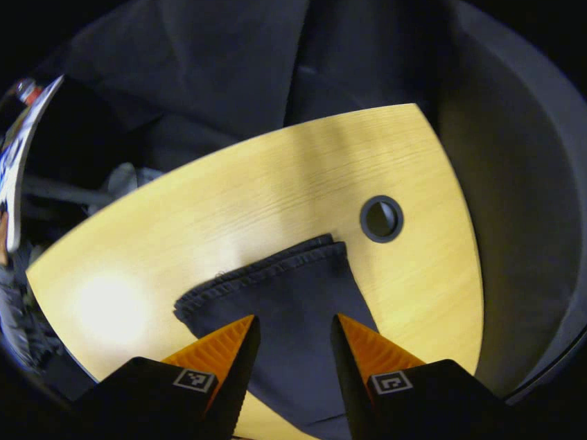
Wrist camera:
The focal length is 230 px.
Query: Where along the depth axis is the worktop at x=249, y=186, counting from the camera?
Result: around 197 millimetres
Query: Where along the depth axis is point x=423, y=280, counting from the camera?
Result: around 211 millimetres
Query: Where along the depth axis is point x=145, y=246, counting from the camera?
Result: around 184 millimetres
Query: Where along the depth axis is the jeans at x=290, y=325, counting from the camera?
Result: around 189 millimetres
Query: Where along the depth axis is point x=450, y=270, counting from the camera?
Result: around 215 millimetres
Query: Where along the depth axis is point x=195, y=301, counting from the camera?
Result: around 181 millimetres
